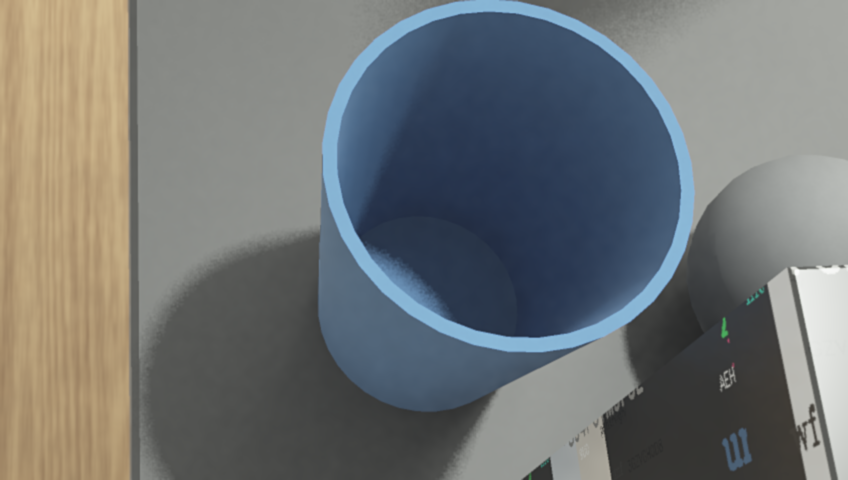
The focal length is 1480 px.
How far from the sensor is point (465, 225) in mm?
408

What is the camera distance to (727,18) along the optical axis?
0.457m

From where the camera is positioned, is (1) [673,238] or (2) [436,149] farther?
(2) [436,149]

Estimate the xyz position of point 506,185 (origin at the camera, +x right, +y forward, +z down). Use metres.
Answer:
(0.021, 0.386, -0.014)

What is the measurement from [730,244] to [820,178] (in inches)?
1.10

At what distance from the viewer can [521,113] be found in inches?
14.19

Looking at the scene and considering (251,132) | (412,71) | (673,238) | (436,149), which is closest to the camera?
(673,238)

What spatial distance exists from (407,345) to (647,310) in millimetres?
115

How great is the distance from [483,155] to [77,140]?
1.005m

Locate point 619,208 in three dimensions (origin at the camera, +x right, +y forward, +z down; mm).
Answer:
(46, 349, -7)

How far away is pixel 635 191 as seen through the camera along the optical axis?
342 mm

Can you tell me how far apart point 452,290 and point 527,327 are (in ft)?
0.079

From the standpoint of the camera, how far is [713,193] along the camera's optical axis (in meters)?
0.434

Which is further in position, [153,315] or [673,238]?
[153,315]

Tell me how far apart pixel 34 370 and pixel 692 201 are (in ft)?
3.311

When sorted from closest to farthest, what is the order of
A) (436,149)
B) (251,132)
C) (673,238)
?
1. (673,238)
2. (436,149)
3. (251,132)

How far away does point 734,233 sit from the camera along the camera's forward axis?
1.234 feet

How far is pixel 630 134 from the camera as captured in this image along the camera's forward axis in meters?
0.339

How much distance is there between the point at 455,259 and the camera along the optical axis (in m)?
0.405

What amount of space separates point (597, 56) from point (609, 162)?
0.095ft

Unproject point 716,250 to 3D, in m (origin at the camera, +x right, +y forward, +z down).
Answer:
(0.075, 0.380, 0.003)

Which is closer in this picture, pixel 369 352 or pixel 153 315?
pixel 369 352

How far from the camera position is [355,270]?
1.005ft
